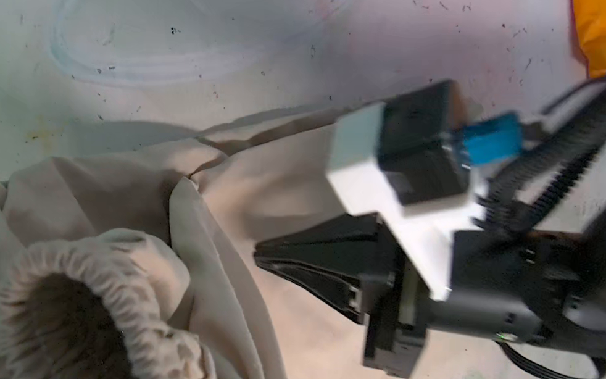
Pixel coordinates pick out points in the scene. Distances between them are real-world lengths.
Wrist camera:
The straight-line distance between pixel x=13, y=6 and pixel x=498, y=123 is 11 inches.
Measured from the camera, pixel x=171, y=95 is 12 inches away.
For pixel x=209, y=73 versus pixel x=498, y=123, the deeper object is pixel x=209, y=73.
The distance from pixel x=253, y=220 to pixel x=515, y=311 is 6 inches.
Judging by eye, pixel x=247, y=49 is 14 inches from the camera.
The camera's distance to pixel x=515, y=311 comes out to 8 inches.
